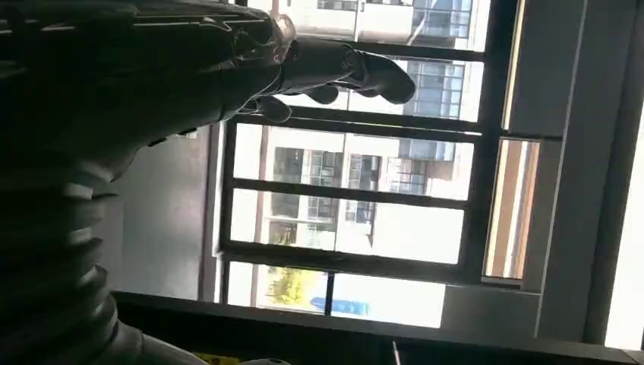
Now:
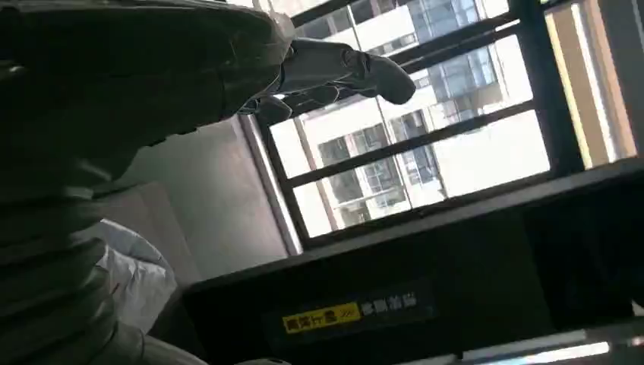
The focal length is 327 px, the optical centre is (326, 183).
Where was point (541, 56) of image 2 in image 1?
[486, 170]
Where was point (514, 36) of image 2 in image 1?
[472, 145]
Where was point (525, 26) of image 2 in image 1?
[483, 142]
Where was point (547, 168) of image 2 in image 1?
[455, 262]
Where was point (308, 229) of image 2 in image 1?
[232, 231]
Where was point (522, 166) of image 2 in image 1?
[437, 251]
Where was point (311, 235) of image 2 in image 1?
[232, 238]
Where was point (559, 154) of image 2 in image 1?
[469, 254]
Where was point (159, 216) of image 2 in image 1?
[108, 227]
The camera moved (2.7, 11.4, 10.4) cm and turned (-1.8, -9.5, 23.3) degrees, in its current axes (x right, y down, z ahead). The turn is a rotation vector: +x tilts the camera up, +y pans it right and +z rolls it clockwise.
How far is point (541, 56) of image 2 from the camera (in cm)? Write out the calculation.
Same point in image 1: (486, 170)
Lens distortion: small
Corrected for the turn = (486, 170) rotated by (1.8, 9.5, -23.3) degrees = (536, 78)
Disparity in y = 78 - 56 = 22 px
Pixels from centre = 78 - 183 = -105 px
Depth = (focal length * move down - pixels from centre * move ahead) / disparity = (327 * 11.4 - (-105) * 10.4) / 22 = (3727.8 - (-1092)) / 22 = 4819.8 / 22 = 219.1 cm
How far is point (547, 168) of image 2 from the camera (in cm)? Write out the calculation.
Same point in image 1: (455, 262)
Lens distortion: small
Corrected for the turn = (455, 262) rotated by (1.8, 9.5, -23.3) degrees = (542, 184)
Disparity in y = 184 - 168 = 16 px
Pixels from centre = 184 - 183 = 1 px
Depth = (focal length * move down - pixels from centre * move ahead) / disparity = (327 * 11.4 - 1 * 10.4) / 16 = (3727.8 - 10.4) / 16 = 3717.4 / 16 = 232.3 cm
